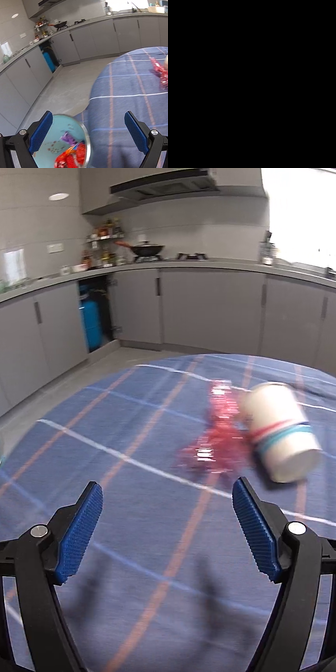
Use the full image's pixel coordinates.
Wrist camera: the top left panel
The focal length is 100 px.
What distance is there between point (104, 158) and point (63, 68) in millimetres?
2121

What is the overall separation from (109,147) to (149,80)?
0.22 metres

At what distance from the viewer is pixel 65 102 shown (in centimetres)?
125.4

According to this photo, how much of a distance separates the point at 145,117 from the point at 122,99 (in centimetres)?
7.7

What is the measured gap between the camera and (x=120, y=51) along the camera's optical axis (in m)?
1.69

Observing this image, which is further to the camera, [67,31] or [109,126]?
[67,31]

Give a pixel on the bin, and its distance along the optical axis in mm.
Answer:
[62,155], 268 mm

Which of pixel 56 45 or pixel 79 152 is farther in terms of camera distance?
pixel 56 45

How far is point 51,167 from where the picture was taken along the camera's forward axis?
0.26 meters

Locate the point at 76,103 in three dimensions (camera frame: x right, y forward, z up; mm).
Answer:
(-96, 1184, -238)

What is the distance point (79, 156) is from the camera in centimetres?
24.0

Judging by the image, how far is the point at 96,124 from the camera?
20.0cm

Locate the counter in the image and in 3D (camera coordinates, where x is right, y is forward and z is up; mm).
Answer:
(144, 108), at (136, 190, -55)

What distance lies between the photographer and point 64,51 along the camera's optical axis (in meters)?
1.95

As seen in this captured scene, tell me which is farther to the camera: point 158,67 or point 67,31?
point 67,31

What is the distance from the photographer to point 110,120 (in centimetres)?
19.5

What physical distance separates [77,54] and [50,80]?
74.1cm

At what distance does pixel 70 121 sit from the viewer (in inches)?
10.60

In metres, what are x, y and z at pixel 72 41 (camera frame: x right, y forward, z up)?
(-0.225, 1.778, 0.824)
